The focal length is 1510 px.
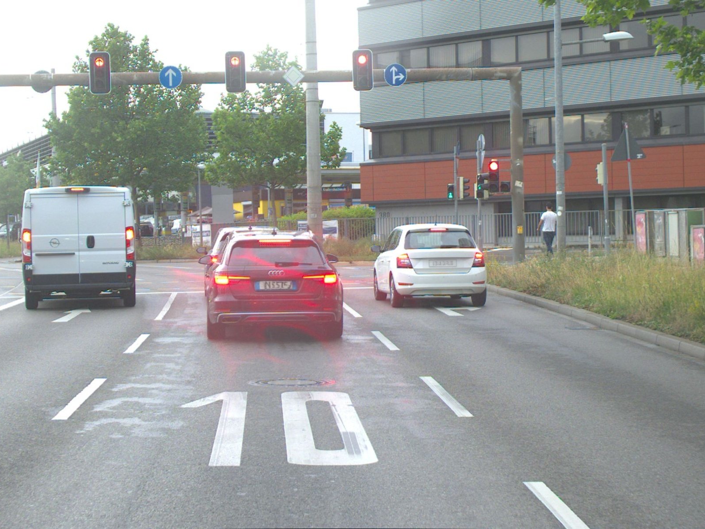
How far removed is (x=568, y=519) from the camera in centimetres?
791

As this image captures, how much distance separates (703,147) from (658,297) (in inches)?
1796

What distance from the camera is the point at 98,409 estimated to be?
1232 cm

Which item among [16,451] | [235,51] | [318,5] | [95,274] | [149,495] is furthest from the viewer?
[318,5]

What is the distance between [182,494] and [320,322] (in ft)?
36.7

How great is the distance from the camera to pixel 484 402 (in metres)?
12.8

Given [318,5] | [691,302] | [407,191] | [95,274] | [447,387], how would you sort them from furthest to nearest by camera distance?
[407,191]
[318,5]
[95,274]
[691,302]
[447,387]

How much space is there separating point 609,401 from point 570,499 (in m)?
4.52

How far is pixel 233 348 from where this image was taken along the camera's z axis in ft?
58.7

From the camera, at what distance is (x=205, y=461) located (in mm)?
9852

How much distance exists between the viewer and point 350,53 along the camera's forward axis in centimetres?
3876

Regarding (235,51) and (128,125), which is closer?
(235,51)

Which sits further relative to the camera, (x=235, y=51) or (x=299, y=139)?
(x=299, y=139)

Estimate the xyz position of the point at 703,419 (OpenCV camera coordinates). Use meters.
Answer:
(2.76, 1.20, 11.87)

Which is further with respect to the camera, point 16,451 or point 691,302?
point 691,302

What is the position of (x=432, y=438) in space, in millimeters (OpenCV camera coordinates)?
(577, 1238, 10843)

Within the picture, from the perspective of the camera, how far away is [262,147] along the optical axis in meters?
62.6

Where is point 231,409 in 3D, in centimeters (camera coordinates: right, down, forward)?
(-97, 116, 1215)

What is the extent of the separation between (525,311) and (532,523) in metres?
16.4

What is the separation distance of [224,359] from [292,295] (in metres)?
2.48

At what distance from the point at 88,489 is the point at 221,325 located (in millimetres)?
10686

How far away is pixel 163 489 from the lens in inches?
345

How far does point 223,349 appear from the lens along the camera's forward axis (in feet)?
58.6
